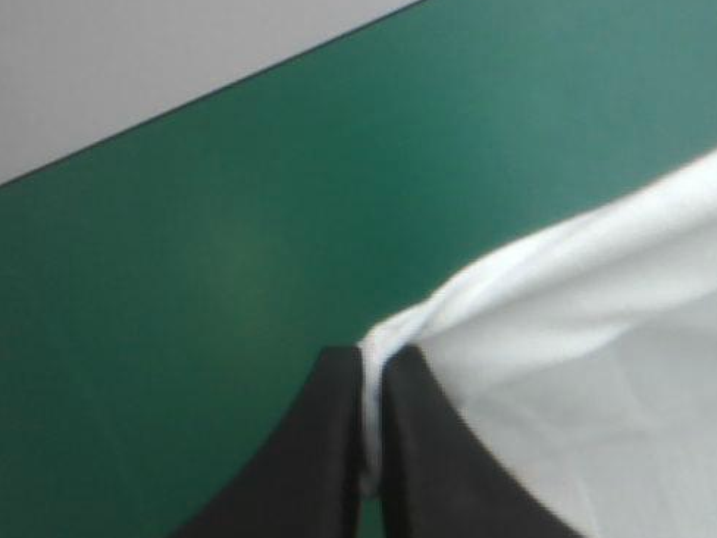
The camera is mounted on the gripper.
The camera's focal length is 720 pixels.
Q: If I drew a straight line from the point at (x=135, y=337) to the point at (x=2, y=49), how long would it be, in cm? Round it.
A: Looks like 21 centimeters.
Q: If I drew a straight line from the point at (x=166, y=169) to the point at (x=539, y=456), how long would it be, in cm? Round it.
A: Looks like 22 centimeters.
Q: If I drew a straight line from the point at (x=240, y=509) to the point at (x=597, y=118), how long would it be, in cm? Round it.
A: Looks like 26 centimeters.
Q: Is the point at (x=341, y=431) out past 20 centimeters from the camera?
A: No
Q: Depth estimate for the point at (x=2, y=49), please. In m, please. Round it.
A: 0.43 meters from the camera.
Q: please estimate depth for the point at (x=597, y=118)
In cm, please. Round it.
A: About 29 centimeters from the camera.
